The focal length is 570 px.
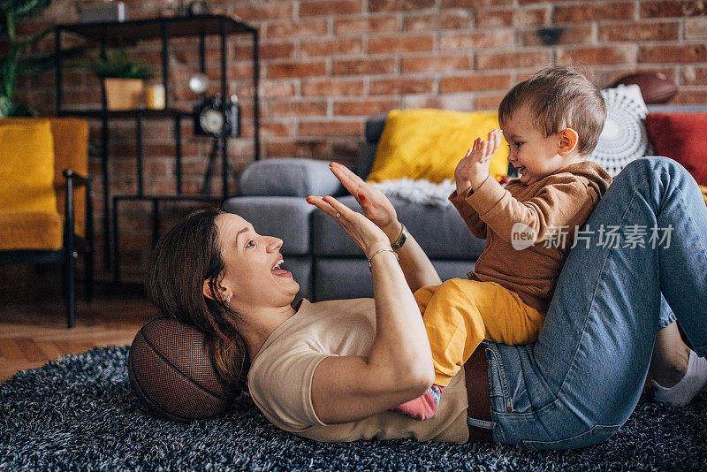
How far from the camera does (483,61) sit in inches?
112

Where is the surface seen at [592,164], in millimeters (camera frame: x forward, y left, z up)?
(1129, -478, 142)

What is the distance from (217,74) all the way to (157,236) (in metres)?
0.97

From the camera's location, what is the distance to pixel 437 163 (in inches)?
88.6

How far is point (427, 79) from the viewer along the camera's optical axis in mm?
2910

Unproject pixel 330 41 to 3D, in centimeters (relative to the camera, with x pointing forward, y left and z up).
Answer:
(303, 13, 104)

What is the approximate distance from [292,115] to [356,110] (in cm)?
37

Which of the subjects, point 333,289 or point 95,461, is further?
point 333,289

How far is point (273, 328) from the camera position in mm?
1092

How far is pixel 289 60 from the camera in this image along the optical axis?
3.11 metres

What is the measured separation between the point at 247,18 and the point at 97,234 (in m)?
1.54

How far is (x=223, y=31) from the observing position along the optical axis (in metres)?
2.80

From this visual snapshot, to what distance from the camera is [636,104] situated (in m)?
2.21

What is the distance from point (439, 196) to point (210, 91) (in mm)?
1839

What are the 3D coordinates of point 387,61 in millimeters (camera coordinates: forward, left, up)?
(2955, -178, 913)

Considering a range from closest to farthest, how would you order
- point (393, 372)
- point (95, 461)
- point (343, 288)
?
point (393, 372) < point (95, 461) < point (343, 288)

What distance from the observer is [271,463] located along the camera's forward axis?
1003 millimetres

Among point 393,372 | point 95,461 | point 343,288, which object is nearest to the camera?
point 393,372

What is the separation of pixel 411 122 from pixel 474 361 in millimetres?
1557

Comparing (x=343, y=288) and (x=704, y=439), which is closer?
(x=704, y=439)

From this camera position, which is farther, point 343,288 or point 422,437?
point 343,288

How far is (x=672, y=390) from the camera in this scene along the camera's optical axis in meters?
1.30

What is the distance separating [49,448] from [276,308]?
504 mm
